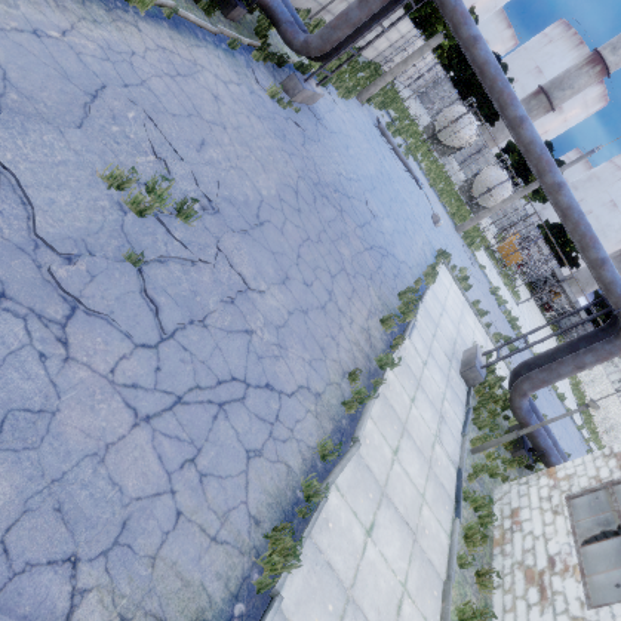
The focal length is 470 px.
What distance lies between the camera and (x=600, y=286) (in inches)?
490

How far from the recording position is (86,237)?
570 cm

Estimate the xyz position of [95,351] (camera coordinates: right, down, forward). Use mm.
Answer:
(-2130, 400, 5142)

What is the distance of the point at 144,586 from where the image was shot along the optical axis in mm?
4471

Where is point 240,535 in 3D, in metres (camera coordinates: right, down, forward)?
(-0.72, 2.44, 5.48)

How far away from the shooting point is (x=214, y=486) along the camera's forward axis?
550cm

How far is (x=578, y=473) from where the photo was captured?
10695 mm

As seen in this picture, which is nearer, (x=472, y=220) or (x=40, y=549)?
(x=40, y=549)

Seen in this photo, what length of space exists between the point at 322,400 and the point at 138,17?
25.8ft

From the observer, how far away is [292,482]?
21.3 ft

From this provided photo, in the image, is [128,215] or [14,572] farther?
[128,215]

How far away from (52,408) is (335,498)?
4059 millimetres

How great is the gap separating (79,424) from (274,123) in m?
9.45

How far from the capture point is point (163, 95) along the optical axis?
27.7ft

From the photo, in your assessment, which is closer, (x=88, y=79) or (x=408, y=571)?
(x=88, y=79)

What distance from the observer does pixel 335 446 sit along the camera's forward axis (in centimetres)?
723

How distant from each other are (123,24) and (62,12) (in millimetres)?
1392

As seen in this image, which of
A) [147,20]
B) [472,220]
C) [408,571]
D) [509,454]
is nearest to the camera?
[408,571]

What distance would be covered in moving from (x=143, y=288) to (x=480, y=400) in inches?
460

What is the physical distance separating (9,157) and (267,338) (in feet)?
12.8

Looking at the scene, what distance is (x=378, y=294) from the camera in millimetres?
12223

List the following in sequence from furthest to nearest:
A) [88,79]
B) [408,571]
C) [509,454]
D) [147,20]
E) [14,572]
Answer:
[509,454] → [147,20] → [408,571] → [88,79] → [14,572]

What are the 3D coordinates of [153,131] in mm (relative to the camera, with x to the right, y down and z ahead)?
(-2416, -2836, 7644)
